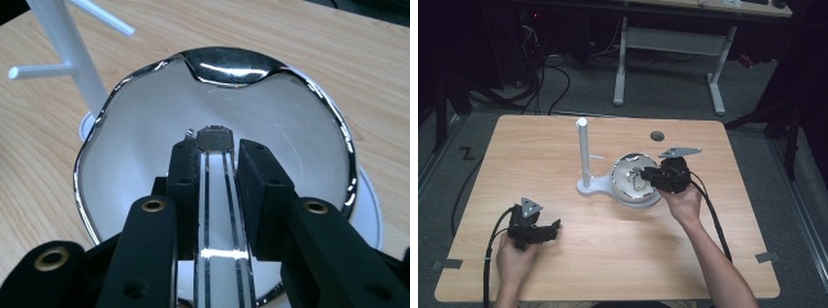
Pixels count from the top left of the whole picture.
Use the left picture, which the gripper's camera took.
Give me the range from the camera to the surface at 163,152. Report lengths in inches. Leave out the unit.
7.5
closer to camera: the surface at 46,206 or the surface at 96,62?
surface at 46,206
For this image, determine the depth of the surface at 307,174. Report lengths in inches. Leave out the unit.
5.7
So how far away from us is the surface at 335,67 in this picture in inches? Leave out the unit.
11.3
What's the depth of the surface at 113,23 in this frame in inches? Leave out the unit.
6.4
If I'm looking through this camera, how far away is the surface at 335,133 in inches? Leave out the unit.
4.7
